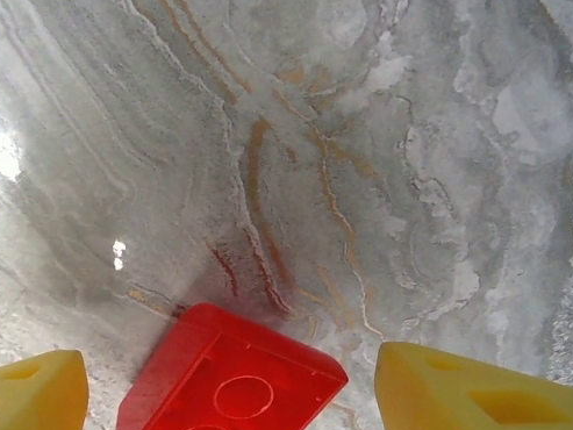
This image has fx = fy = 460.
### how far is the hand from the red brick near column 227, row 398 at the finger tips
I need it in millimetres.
6 mm

